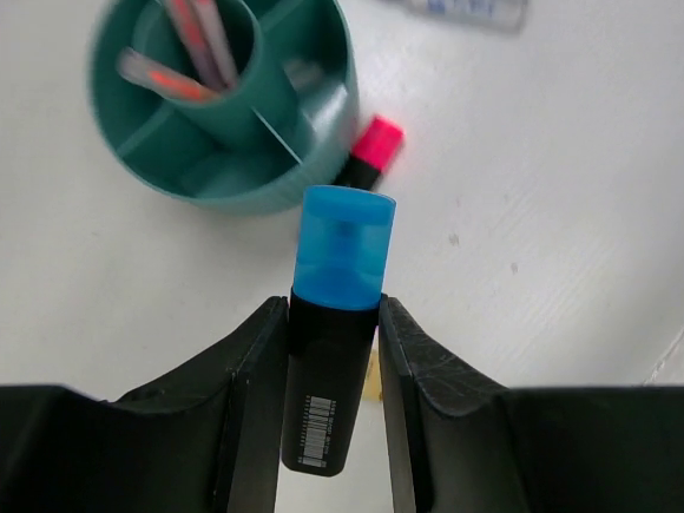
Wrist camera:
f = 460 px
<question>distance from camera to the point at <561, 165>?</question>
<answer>31.8 centimetres.</answer>
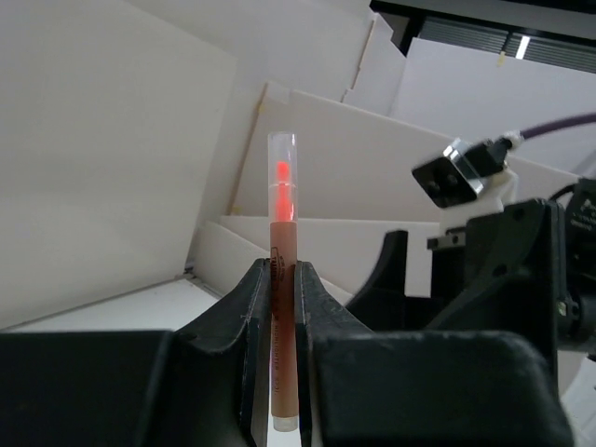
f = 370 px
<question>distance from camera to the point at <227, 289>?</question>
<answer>98.4 centimetres.</answer>
